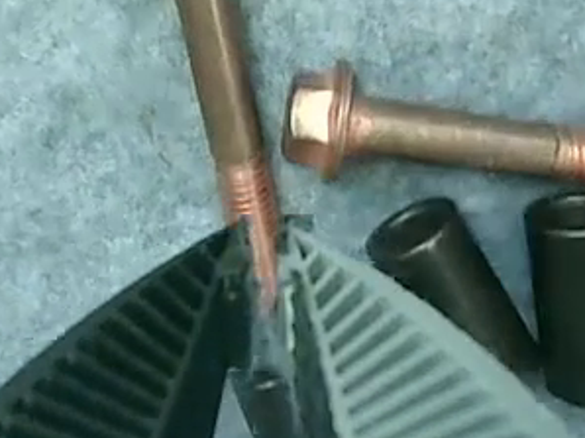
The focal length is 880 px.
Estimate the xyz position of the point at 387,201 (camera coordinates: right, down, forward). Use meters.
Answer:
(0.017, -0.003, 0.163)

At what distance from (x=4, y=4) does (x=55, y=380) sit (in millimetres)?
81

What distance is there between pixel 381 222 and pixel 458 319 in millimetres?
22

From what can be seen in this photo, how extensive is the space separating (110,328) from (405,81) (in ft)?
0.235

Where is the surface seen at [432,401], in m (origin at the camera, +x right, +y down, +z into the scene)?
(0.015, 0.019, 0.095)

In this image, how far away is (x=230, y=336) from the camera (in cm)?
12.2

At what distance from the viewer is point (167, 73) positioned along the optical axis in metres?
0.156

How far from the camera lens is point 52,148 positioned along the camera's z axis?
0.163 metres

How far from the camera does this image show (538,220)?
0.503ft

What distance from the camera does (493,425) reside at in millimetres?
91

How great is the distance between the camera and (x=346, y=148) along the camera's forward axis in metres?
0.146

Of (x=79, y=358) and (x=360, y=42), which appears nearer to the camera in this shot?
(x=79, y=358)

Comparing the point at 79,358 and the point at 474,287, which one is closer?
the point at 79,358

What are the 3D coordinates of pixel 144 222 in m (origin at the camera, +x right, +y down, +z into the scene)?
(-0.028, 0.001, 0.168)

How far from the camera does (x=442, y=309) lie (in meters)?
0.155

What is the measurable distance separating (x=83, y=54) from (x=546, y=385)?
103 millimetres

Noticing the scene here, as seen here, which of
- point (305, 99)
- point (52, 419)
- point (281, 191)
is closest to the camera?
point (52, 419)

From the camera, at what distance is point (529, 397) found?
0.309 feet

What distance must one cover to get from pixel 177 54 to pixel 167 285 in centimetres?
5.3

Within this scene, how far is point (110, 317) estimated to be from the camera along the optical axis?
11.0 centimetres

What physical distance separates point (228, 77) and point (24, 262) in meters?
0.058

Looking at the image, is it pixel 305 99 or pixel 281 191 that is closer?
pixel 305 99

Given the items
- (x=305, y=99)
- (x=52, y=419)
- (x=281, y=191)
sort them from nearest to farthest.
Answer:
1. (x=52, y=419)
2. (x=305, y=99)
3. (x=281, y=191)
